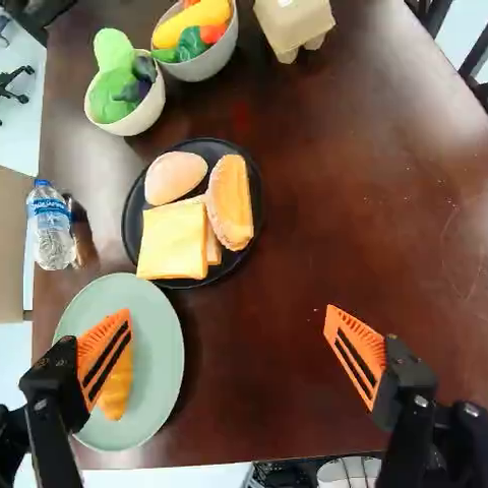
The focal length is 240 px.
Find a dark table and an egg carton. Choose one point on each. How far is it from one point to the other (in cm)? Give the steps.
Dark table: pixel (320, 203), depth ≈ 33.7 cm
Egg carton: pixel (294, 22), depth ≈ 35.3 cm
Gap in the image plane ≈ 27.5 cm
Depth gap = 35.3 - 33.7 = 1.6 cm
Total distance = √(gap in the image plane² + depth gap²) = √(27.5² + 1.6²) = 27.5 cm
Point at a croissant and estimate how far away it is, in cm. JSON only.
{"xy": [118, 390], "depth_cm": 34.2}
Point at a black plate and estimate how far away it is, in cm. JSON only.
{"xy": [133, 221], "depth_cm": 42.8}
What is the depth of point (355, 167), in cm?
33.3
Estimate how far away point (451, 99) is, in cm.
31.2
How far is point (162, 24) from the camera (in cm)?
42.9
